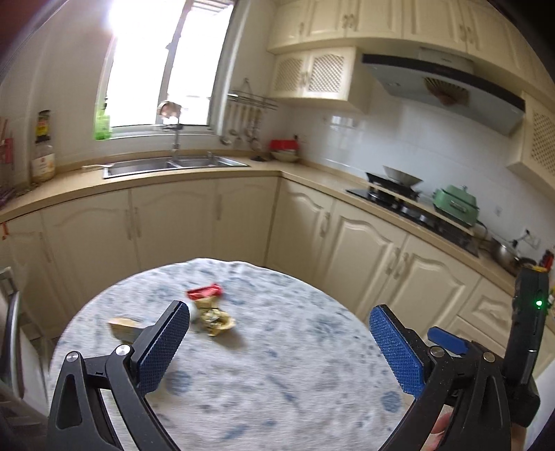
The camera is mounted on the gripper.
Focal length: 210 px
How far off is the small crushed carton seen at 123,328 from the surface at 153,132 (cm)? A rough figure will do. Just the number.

136

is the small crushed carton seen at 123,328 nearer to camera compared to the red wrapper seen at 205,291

yes

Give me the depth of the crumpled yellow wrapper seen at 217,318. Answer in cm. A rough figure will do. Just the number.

32

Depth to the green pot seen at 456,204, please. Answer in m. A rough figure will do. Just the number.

0.71

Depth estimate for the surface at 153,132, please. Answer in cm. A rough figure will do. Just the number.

113

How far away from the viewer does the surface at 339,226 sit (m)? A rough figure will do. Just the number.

1.09

